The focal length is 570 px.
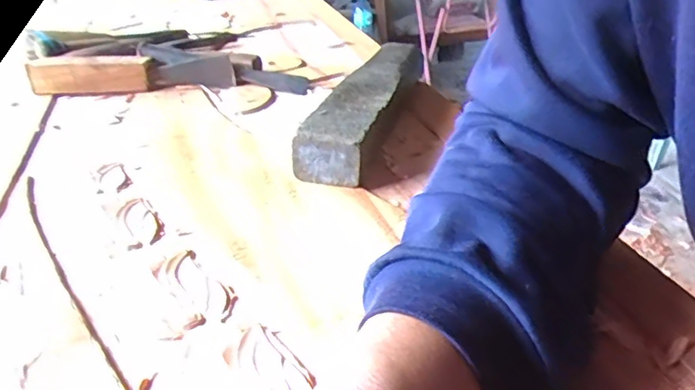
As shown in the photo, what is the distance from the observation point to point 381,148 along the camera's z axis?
0.497 metres

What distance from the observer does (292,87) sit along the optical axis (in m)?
0.642

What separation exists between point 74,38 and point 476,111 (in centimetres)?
56.4

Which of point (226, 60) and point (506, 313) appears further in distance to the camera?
point (226, 60)

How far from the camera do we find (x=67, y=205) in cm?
42.2

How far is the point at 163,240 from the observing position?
1.260 feet

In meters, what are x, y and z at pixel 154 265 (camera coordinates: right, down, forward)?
(-0.121, 0.044, 0.358)

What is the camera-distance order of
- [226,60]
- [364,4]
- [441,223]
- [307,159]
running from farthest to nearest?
[364,4]
[226,60]
[307,159]
[441,223]

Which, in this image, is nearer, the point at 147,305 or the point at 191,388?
the point at 191,388

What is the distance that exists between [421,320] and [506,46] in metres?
0.149

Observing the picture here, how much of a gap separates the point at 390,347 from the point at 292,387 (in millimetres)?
94

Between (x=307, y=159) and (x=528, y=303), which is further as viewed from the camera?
(x=307, y=159)

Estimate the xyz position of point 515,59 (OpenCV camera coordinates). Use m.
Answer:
(0.082, -0.066, 0.277)

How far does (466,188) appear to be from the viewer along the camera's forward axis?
0.269m

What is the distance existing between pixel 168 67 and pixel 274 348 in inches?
16.67

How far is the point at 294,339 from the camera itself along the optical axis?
0.995ft

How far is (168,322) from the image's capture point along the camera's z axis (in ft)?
1.024

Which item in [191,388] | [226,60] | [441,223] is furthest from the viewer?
[226,60]

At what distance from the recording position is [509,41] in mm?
277

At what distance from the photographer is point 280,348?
0.976ft

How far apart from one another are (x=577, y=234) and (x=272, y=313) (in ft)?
0.542

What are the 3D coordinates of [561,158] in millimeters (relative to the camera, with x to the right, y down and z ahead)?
(104, -18, 278)

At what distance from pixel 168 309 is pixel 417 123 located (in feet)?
1.074
